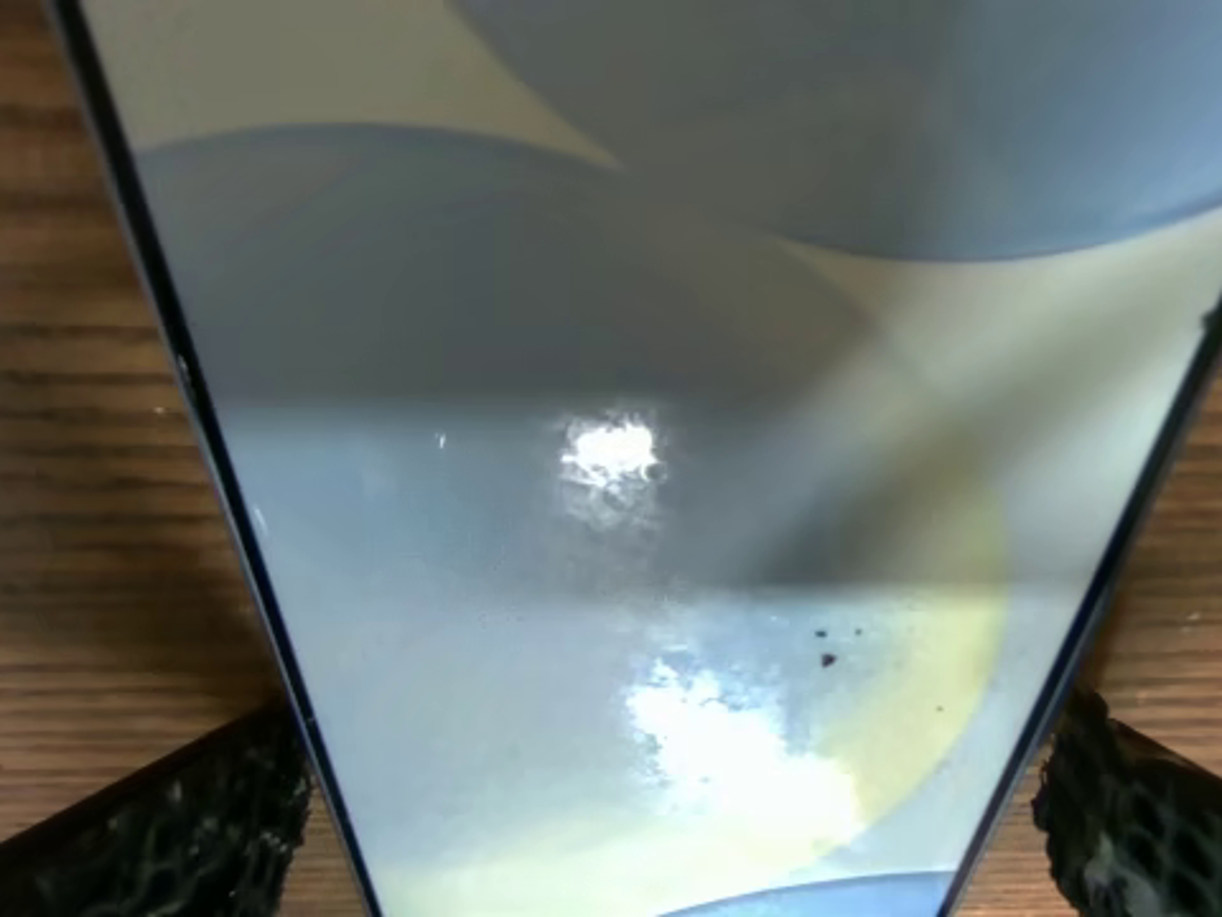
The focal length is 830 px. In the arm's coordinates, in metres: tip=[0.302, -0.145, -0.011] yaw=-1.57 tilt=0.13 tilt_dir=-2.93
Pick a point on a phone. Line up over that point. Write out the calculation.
Phone: at (701, 304)
Going straight down, the gripper lands at: (680, 753)
Gap right in the image ≈ 0.001 m
Gap up in the image ≈ 0.055 m
Image right, in the arm's axes = (cos(yaw), sin(yaw)) = (cos(-1.57), sin(-1.57)) = (0.001, -1.000)
Image up, in the arm's axes = (-sin(yaw), cos(yaw)) = (1.000, 0.001)
Move = gap right × image right + gap up × image up = 0.001 × (0.001, -1.000) + 0.055 × (1.000, 0.001) = (0.055, -0.001) m
Goal = tip + move = (0.302, -0.145) + (0.055, -0.001) = (0.357, -0.146) m
Distance to move = √(0.055² + (-0.001)²) = 0.055 m
Lined up to begin with (within 0.02 m)? 0.055 ≥ 0.02, so no
